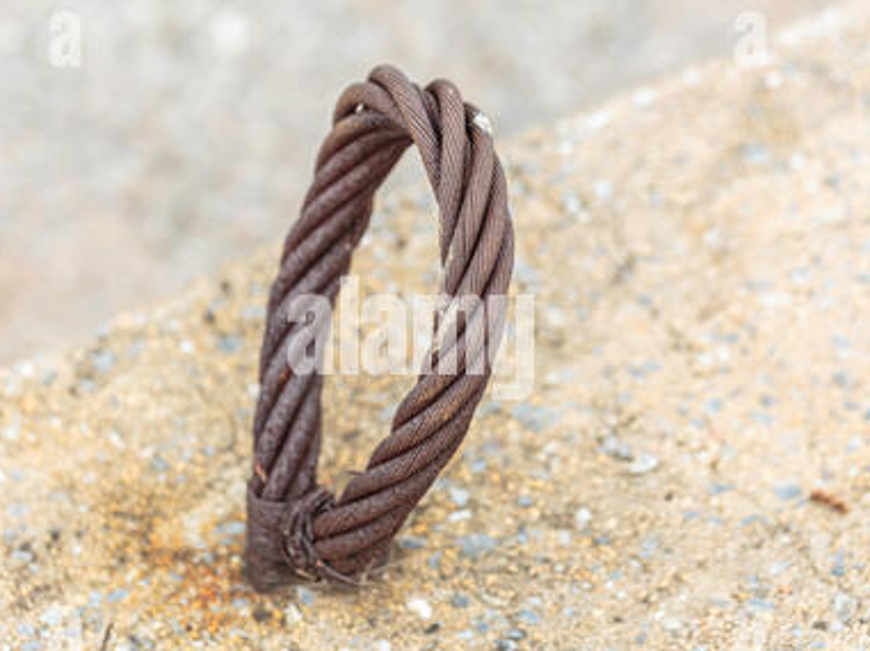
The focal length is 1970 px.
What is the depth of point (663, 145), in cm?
90.7
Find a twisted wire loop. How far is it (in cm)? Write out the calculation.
Position in the image: (450, 359)
Edge pixels: (313, 574), (441, 81)
Size in the image = √((441 − 313)² + (574 − 81)²) = 509 px
True size ≈ 18.0 cm
Distance from the camera = focal length × true size / size in the image = 1970 × 18.0 / 509 = 69.7 cm
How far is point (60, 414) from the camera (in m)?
0.811
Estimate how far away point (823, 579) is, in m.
0.734
